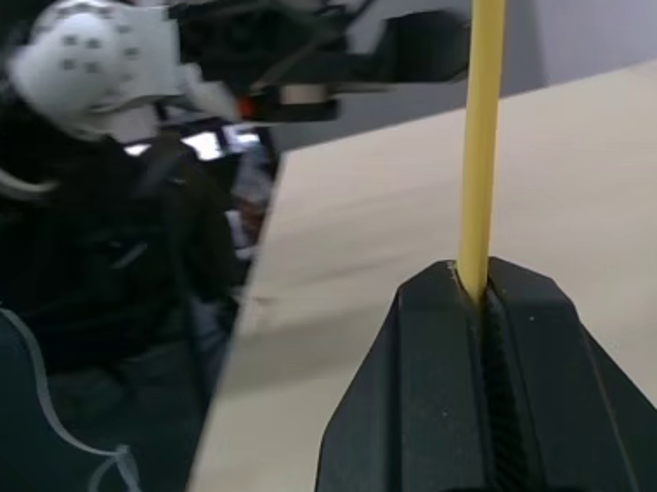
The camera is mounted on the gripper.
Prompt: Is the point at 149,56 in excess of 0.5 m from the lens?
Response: No

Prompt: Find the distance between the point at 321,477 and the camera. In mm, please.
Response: Roughly 64 mm.

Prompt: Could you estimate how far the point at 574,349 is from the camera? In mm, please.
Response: About 70 mm from the camera.

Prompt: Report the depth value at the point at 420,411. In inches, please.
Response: Maybe 2.5 in.

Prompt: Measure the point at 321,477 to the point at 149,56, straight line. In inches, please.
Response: About 11.3 in.

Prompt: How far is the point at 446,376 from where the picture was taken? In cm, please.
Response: The depth is 6.7 cm.

